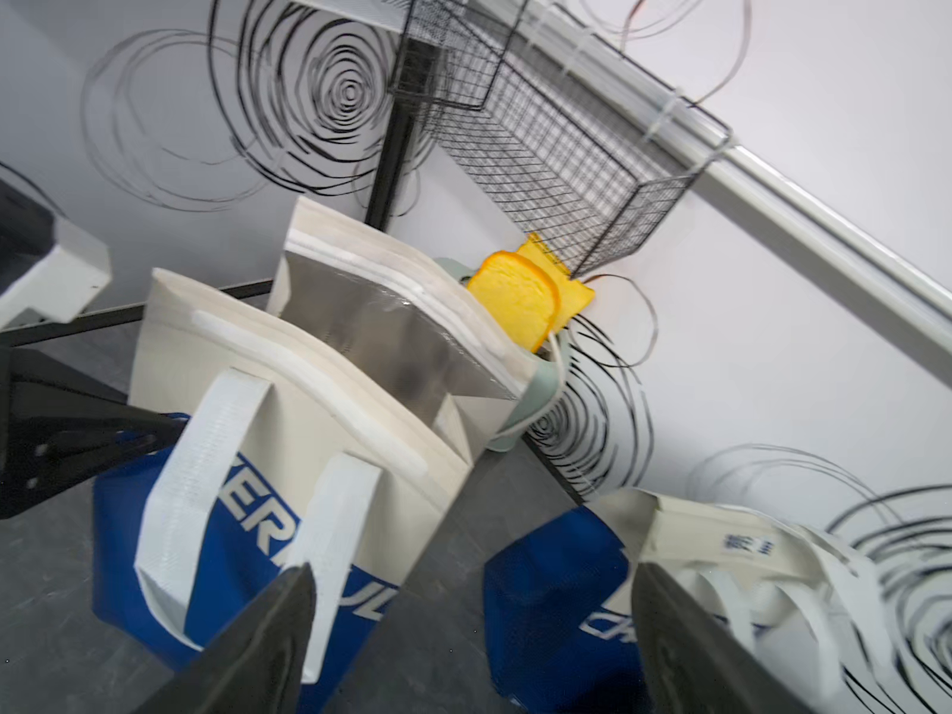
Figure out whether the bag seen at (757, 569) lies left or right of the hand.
Right.
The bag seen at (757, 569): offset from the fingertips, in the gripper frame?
Right by 21.2 cm; down by 18.1 cm; forward by 14.1 cm.
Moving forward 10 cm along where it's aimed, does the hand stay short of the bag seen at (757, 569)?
Yep.
